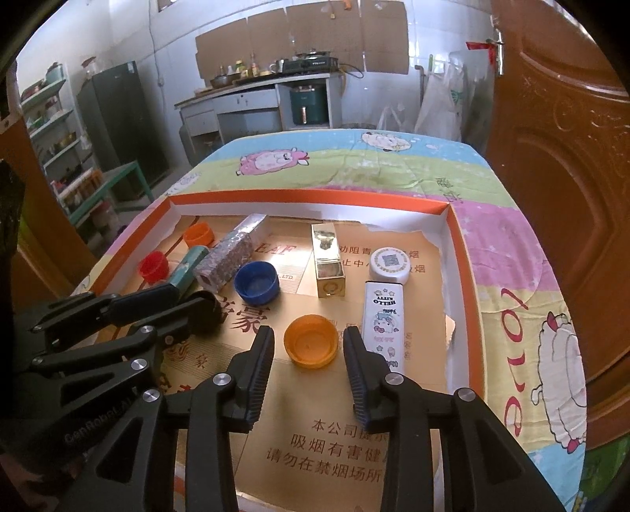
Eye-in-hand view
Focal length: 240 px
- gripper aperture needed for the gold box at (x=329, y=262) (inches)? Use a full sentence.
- The true width of the gold box at (x=329, y=262) is 0.7 in.
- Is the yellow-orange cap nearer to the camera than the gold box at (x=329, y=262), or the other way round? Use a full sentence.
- Weighing the gold box at (x=329, y=262) against the yellow-orange cap for camera distance, the nearer is the yellow-orange cap.
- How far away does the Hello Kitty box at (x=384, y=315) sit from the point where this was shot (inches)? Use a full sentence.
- The range from the camera to the Hello Kitty box at (x=384, y=315) is 5.3 in.
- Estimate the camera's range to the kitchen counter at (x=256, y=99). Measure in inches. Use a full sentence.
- From where the picture was taken, the kitchen counter is about 49.8 in away.
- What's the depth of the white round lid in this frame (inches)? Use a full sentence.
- In camera coordinates, the white round lid has a depth of 6.3 in.
